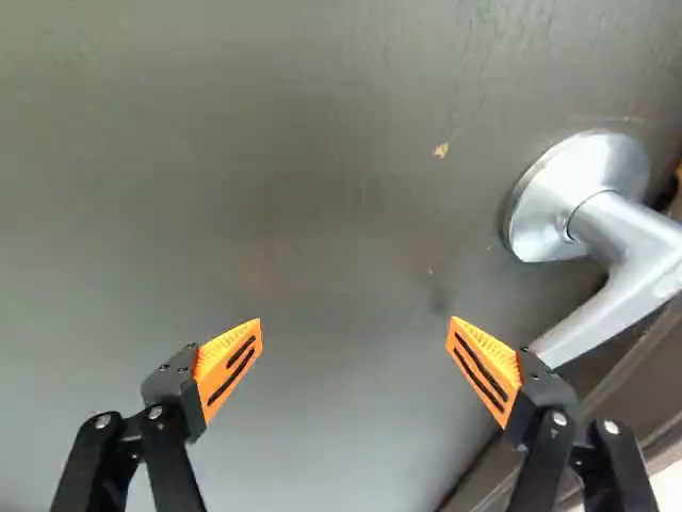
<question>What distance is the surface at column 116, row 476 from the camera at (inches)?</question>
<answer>The depth is 4 inches.</answer>
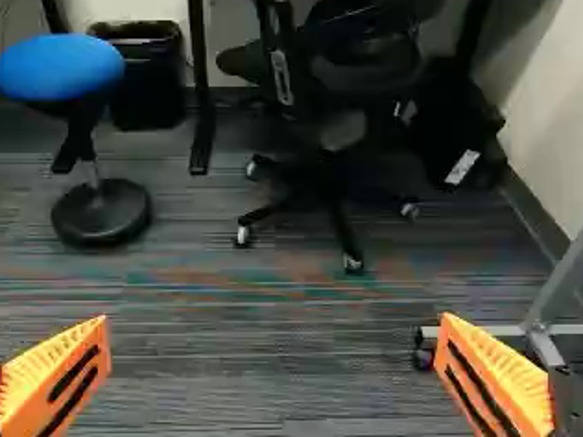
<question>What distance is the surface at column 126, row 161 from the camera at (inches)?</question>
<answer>The depth is 70 inches.</answer>
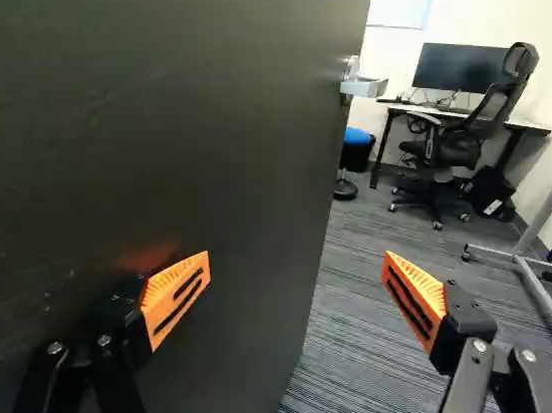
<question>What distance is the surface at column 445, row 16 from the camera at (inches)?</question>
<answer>The depth is 79 inches.</answer>
